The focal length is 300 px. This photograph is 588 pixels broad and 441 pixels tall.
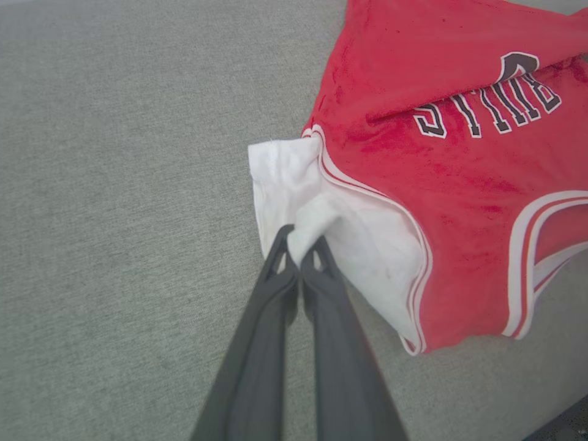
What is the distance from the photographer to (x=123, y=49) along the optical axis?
9.96 inches

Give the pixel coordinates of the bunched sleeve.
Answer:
(316, 203)

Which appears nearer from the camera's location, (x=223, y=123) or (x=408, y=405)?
(x=408, y=405)

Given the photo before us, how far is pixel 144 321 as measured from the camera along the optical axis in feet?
0.559

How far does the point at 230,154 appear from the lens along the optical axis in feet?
0.690

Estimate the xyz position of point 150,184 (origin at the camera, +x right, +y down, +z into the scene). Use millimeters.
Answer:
(-92, -24, 199)

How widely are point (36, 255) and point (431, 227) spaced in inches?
9.41

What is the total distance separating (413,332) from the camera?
0.534ft

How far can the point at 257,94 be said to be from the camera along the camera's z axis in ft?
0.766

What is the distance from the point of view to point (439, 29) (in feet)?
0.895

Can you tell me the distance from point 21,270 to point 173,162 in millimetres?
106

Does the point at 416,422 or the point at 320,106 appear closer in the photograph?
the point at 416,422

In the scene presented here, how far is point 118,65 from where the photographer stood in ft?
0.798

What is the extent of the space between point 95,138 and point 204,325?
5.94 inches

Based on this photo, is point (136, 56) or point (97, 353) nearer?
point (97, 353)

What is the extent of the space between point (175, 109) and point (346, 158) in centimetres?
13.2

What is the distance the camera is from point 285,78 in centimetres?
24.3

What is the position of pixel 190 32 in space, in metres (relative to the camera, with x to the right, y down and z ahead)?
(-0.093, -0.168, 0.266)
